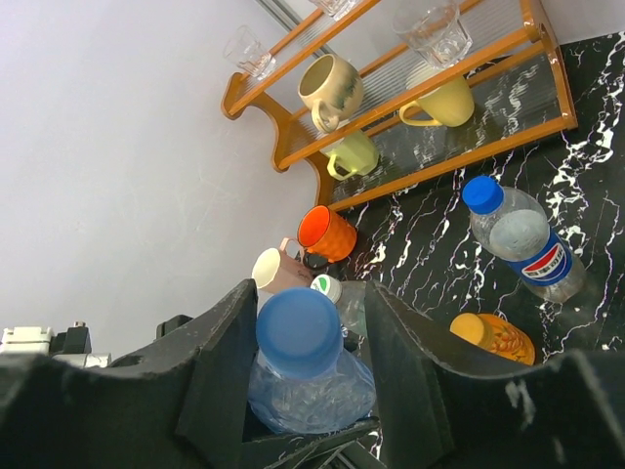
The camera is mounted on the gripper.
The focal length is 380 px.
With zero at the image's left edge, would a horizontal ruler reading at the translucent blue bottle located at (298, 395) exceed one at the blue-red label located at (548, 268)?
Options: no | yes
no
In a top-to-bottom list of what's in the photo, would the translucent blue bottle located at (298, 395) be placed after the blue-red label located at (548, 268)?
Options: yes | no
yes
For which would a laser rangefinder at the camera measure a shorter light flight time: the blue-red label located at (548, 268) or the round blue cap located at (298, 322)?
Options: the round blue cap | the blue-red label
the round blue cap
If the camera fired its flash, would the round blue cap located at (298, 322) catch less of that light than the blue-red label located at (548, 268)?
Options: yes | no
no
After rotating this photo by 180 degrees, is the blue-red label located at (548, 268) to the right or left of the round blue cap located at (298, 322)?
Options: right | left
left
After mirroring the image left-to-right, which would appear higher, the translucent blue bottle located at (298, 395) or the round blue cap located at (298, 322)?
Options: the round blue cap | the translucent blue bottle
the round blue cap
